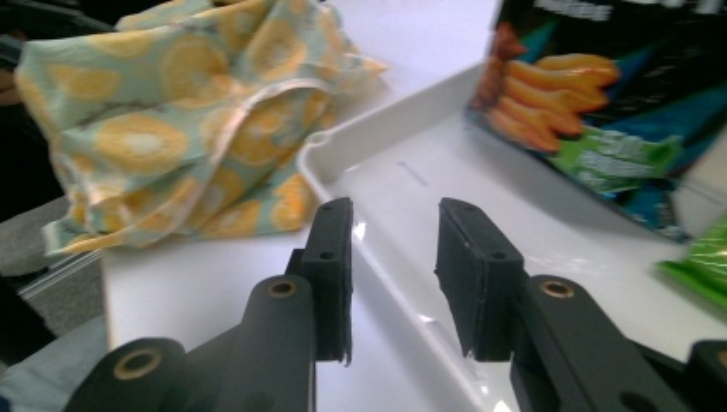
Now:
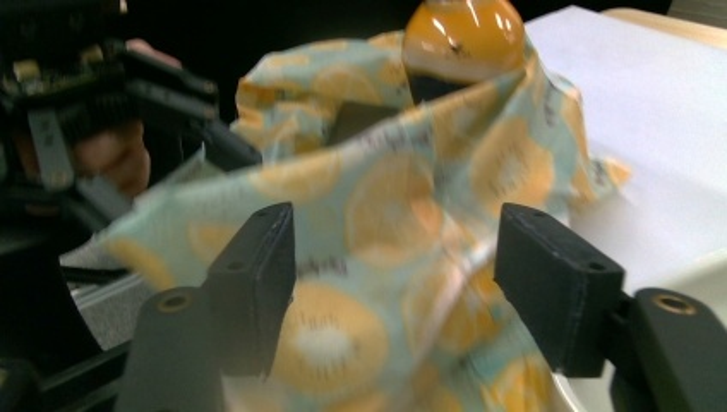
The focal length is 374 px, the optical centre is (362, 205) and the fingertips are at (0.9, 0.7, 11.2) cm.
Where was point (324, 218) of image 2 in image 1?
[143, 71]
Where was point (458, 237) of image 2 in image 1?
[242, 93]
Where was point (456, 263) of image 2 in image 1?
[237, 104]
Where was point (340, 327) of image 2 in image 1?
[156, 135]
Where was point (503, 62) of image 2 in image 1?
out of view
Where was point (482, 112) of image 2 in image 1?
[257, 16]
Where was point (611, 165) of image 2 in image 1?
[368, 62]
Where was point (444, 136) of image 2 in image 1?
[229, 29]
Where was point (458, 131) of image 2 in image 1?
[241, 27]
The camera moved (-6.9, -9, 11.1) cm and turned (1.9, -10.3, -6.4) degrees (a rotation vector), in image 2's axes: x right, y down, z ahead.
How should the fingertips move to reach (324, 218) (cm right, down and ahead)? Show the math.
Match in image 1: (143, 71)
Lens distortion: small
Without the rotation = (143, 71) rotated by (-1.9, 10.3, 6.4) degrees = (241, 77)
Shift in y = 77 - 218 = -141 px
Pixels from centre = 77 - 205 = -128 px
Depth = (focal length · move down - pixels from centre · move ahead) / shift = (374 · (-9) - (-128) · 11.1) / (-141) = (-3366 - (-1420.8)) / (-141) = -1945.2 / (-141) = 13.8 cm
Right of the camera = (x - centre x) · depth / focal length = (324 - 362) · 13.8 / 374 = -1.4 cm
Down from the camera = (y - centre y) · depth / focal length = (218 - 205) · 13.8 / 374 = 0.5 cm
From the fingertips = (right, down, depth) - fingertips = (-1.4, 0.5, 13.8) - (0.9, 0.7, 11.2) = (-2.3, -0.2, 2.6) cm
Would the fingertips close on that exact spot? no
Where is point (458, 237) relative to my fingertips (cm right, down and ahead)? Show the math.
Match in image 1: (242, 93)
Lens distortion: small
Without the rotation = (242, 93) rotated by (-1.9, 10.3, 6.4) degrees = (325, 102)
Shift in y = 102 - 237 = -135 px
Pixels from centre = 102 - 205 = -103 px
Depth = (focal length · move down - pixels from centre · move ahead) / shift = (374 · (-9) - (-103) · 11.1) / (-135) = (-3366 - (-1143.3)) / (-135) = -2222.7 / (-135) = 16.5 cm
Right of the camera = (x - centre x) · depth / focal length = (458 - 362) · 16.5 / 374 = 4.2 cm
Down from the camera = (y - centre y) · depth / focal length = (237 - 205) · 16.5 / 374 = 1.4 cm
From the fingertips = (right, down, depth) - fingertips = (4.2, 1.4, 16.5) - (0.9, 0.7, 11.2) = (3.3, 0.7, 5.3) cm
Would the fingertips close on that exact spot? no
